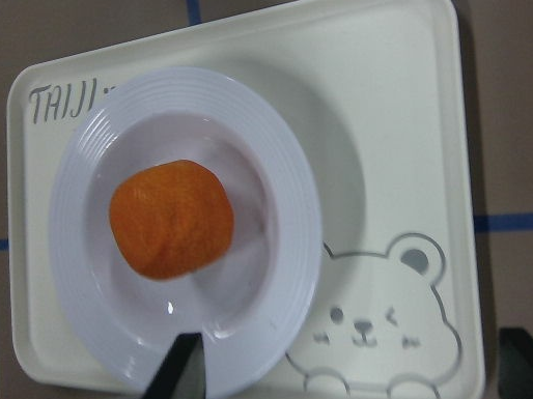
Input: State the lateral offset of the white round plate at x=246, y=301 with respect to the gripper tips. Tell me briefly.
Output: For the white round plate: 0.06 m to the left.
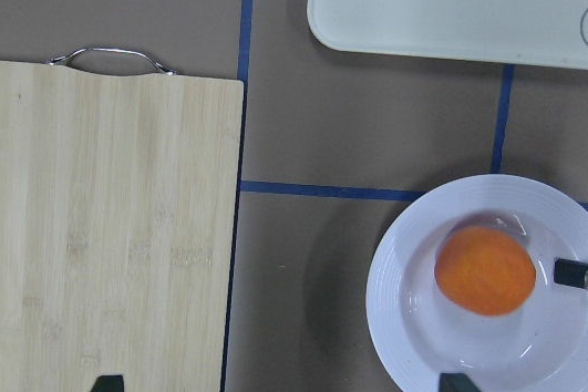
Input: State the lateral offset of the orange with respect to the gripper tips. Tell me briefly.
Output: For the orange: 0.20 m to the right.
